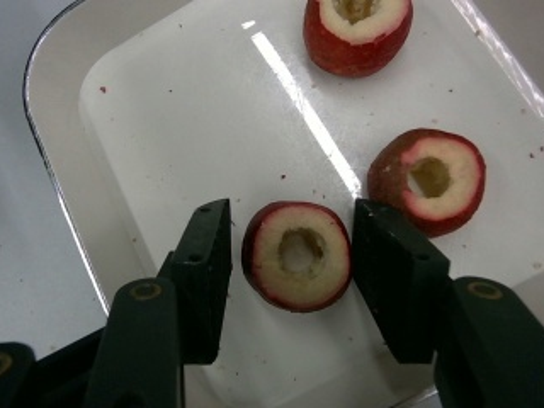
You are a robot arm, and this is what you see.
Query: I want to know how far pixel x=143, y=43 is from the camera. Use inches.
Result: About 5.2 inches
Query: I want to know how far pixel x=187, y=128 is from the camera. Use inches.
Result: About 4.9 inches
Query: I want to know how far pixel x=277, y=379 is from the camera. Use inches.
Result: About 4.3 inches
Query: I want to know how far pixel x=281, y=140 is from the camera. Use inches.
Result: About 4.7 inches
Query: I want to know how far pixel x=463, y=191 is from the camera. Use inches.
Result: About 3.7 inches
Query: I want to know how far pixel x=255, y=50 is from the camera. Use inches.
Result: About 5.0 inches
